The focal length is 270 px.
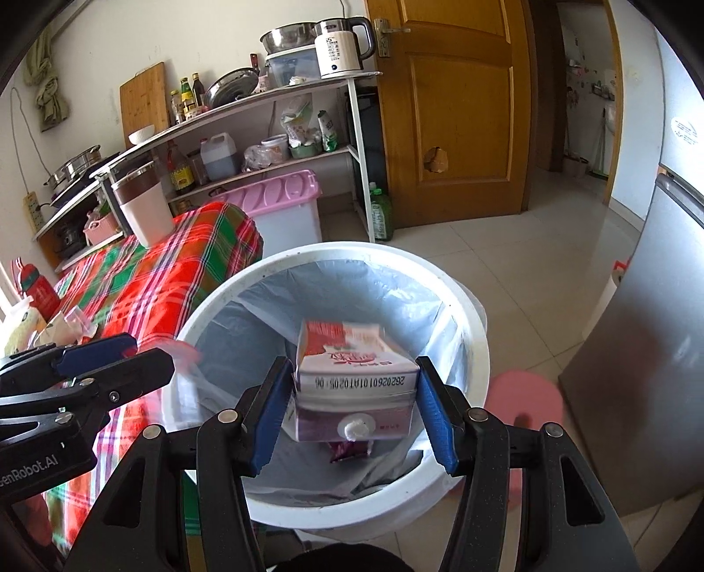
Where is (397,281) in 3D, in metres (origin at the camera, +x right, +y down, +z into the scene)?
(0.044, -0.013, 0.247)

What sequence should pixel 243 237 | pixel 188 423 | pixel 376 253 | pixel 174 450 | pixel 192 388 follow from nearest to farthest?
pixel 174 450 < pixel 188 423 < pixel 192 388 < pixel 376 253 < pixel 243 237

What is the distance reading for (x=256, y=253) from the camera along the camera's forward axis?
510 millimetres

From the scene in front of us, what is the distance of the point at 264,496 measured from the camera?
0.12m

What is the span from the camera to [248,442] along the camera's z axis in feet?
0.22

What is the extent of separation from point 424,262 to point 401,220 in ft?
3.47

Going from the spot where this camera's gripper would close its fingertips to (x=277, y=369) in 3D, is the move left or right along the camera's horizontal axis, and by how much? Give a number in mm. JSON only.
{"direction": "left", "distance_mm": 30}

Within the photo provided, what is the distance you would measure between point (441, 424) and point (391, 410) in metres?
0.03

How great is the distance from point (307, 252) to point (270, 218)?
0.72 metres

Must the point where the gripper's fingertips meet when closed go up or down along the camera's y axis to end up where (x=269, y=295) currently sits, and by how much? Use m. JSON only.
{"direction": "up", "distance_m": 0.037}

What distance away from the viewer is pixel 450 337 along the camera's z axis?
19.3 centimetres

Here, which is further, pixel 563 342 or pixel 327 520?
pixel 563 342

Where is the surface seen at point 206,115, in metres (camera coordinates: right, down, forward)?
(-0.483, -0.610, 0.666)

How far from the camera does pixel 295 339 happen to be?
29.4cm

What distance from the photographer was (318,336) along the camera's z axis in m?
0.13

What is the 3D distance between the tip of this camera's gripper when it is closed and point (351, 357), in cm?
2.0

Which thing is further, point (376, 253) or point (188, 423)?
point (376, 253)

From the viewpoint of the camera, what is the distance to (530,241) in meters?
1.08

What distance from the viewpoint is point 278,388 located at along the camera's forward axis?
0.10 meters

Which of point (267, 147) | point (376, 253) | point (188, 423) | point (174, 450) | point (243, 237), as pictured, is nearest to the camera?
point (174, 450)

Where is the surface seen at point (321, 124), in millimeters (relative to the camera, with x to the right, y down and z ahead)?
(-121, -745, 1005)

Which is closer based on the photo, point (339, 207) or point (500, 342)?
point (500, 342)

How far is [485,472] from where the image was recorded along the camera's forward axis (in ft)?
0.17

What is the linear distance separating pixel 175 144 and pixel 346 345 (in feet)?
4.48

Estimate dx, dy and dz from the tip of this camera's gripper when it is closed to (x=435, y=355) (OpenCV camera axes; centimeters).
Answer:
(6.9, 1.1, 8.0)

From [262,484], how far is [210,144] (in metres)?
1.29

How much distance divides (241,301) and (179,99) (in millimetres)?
1336
